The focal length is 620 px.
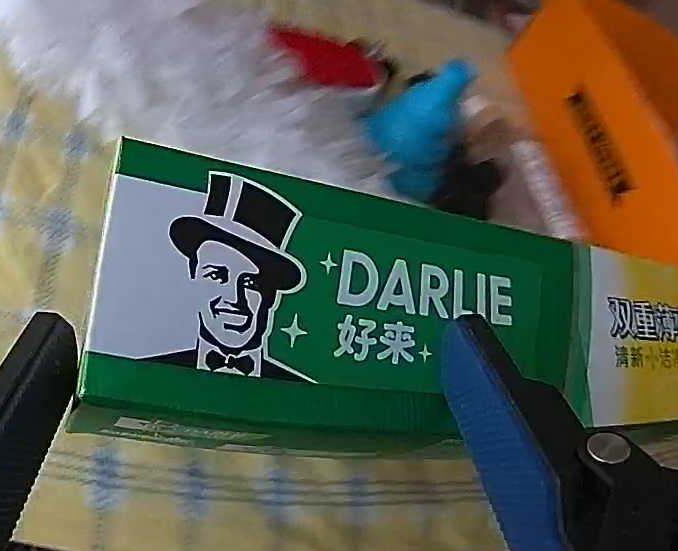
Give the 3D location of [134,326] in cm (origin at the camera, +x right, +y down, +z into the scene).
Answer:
(-3.5, 1.0, 10.4)

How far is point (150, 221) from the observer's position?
0.366ft

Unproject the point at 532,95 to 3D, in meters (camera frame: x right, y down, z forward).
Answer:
(0.149, -0.130, 0.437)

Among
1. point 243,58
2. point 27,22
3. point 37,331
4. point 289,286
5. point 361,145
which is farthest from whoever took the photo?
point 361,145

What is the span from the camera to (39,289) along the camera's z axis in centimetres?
20.5

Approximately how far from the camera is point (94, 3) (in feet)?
0.624

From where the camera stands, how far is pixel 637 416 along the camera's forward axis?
6.03 inches

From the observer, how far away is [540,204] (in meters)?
0.326

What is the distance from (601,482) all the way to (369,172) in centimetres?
18.0

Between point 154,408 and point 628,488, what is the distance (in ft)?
0.248

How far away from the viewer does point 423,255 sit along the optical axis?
0.139 m

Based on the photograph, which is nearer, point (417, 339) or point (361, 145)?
point (417, 339)

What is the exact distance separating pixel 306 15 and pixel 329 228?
0.299 m

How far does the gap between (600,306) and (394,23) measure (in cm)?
33.2

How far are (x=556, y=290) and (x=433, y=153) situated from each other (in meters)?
0.169

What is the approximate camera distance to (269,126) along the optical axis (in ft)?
0.719

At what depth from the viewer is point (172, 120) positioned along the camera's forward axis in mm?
203

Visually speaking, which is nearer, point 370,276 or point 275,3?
point 370,276

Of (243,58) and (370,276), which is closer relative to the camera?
(370,276)

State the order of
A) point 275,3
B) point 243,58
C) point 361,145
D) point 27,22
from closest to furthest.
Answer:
1. point 27,22
2. point 243,58
3. point 361,145
4. point 275,3

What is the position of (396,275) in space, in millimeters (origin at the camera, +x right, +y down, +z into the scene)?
(12, 0, 133)

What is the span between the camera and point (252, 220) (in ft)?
0.399
